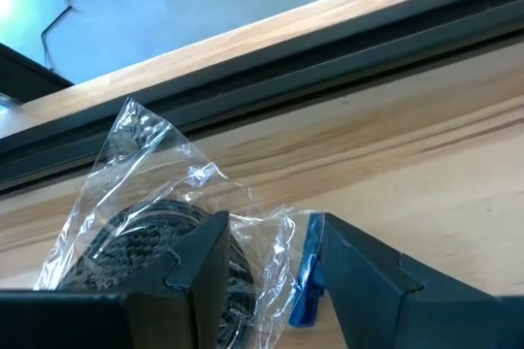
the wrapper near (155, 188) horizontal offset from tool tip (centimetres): 5 left
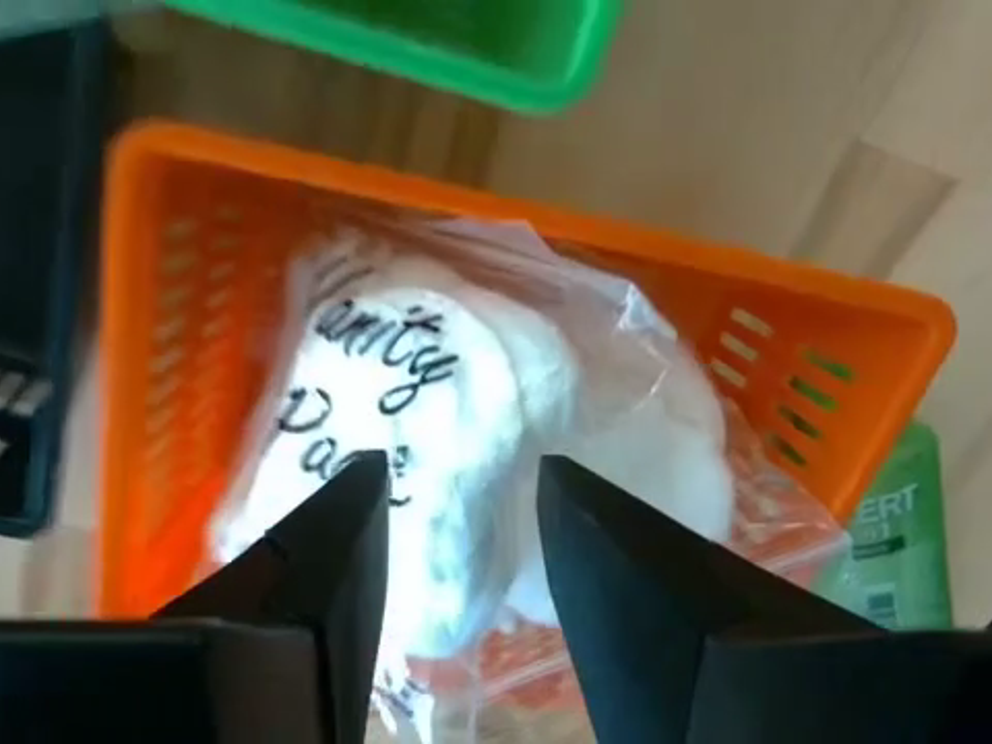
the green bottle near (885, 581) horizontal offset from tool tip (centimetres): 13 right
